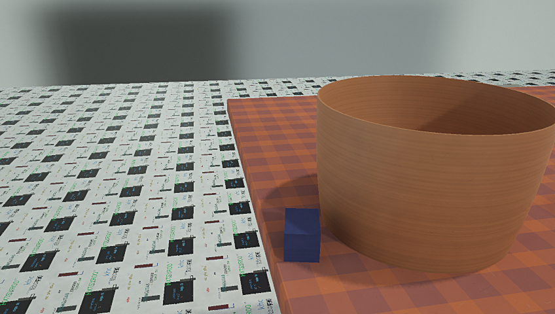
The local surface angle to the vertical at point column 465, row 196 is 3 degrees.
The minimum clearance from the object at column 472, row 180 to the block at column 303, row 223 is 0.01 m.
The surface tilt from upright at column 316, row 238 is 1 degree.
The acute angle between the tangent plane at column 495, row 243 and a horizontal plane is 83 degrees.
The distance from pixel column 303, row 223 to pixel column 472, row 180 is 0.14 m.
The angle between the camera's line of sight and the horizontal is 23 degrees.
